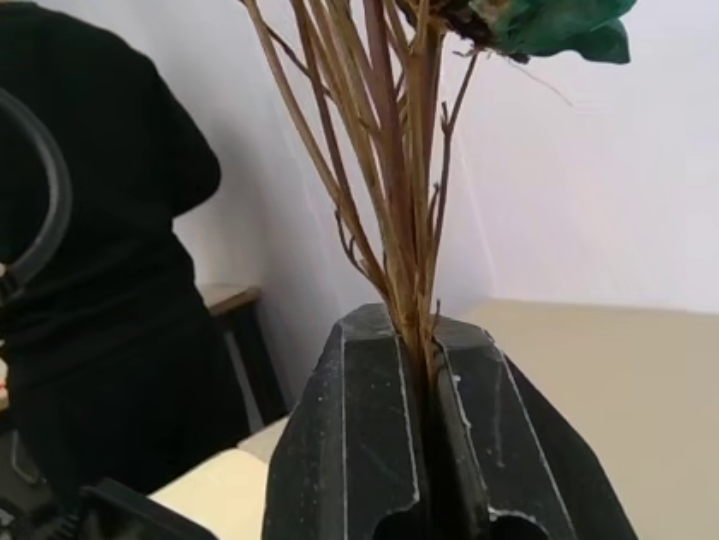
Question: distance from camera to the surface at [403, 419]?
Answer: It's about 2.7 in away.

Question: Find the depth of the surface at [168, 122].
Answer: Depth: 41.7 in.

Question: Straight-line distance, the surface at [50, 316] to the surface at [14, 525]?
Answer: It comes to 32.5 in.

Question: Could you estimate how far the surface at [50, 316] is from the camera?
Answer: Looks like 35.7 in.

